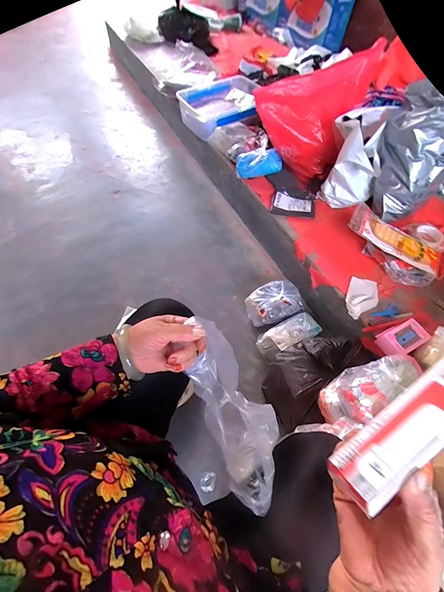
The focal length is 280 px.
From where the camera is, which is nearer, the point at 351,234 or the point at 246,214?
the point at 351,234

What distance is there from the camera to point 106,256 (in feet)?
3.54

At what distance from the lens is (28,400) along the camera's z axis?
0.31 metres

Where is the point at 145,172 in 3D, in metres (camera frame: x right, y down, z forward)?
(-0.371, -0.597, 1.339)

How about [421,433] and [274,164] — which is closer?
[421,433]

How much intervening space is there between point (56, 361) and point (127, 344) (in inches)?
3.50

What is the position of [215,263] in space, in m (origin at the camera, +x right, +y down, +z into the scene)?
(-0.024, -0.125, 1.065)

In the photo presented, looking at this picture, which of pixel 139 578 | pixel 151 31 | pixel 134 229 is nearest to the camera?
pixel 139 578

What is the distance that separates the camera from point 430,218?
100.0cm

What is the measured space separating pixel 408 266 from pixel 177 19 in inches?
65.71

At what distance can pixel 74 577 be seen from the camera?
0.519 ft

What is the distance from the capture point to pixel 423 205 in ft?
3.21

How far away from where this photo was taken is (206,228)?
46.84 inches

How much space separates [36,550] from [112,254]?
103.3cm

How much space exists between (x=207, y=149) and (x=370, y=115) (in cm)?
64.0

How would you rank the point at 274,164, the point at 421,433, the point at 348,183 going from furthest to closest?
1. the point at 274,164
2. the point at 348,183
3. the point at 421,433

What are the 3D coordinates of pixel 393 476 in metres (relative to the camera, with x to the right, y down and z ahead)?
(0.121, 0.127, 0.195)

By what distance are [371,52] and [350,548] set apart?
1.13 m

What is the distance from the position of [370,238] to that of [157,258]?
751 millimetres

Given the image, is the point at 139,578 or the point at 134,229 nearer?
the point at 139,578

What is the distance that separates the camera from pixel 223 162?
3.576 feet

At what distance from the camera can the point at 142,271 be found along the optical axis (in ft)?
3.47

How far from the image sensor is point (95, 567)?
169 mm
